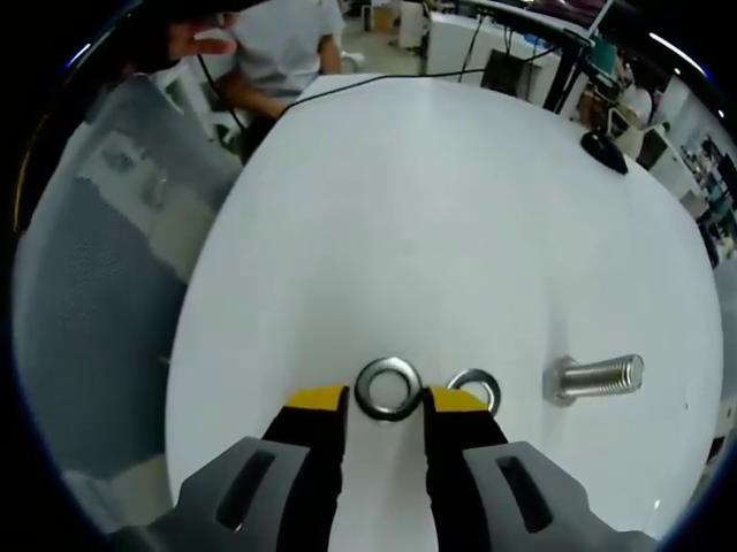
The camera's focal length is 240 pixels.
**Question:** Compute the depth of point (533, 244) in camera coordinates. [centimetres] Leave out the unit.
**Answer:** 15.5

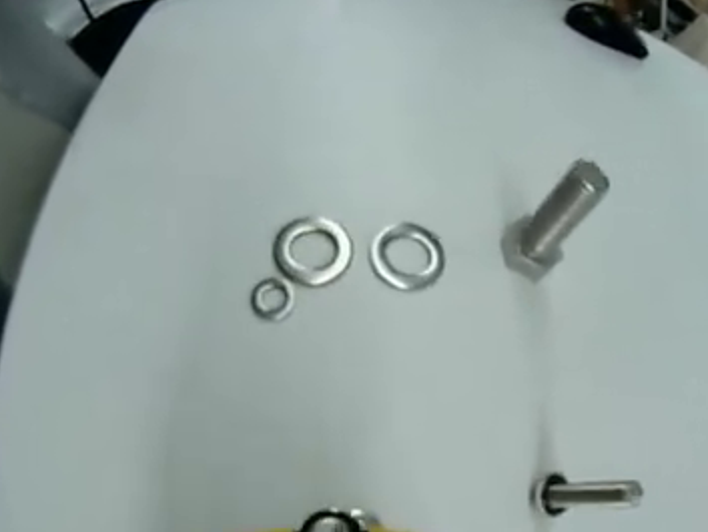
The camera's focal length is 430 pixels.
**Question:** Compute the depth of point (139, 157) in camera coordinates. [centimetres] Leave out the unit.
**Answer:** 22.2

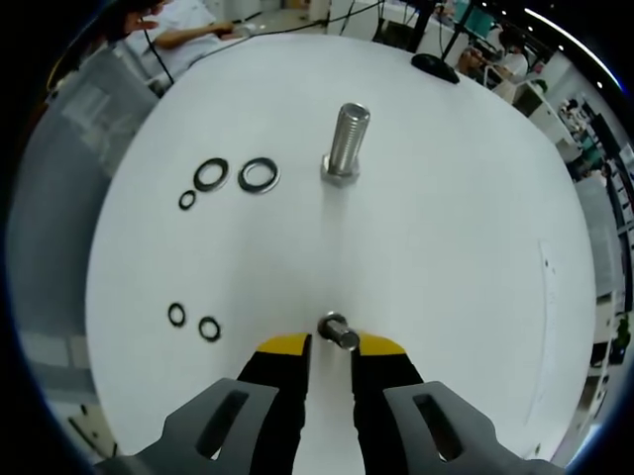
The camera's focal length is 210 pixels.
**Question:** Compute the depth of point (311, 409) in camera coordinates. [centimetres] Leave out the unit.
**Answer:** 11.4

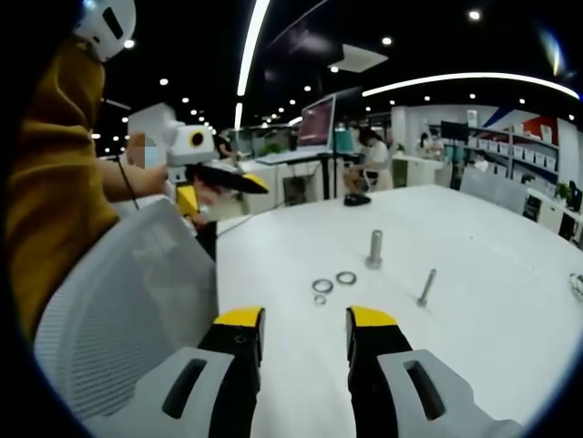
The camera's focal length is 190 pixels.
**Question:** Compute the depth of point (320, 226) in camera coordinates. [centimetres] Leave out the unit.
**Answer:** 50.3

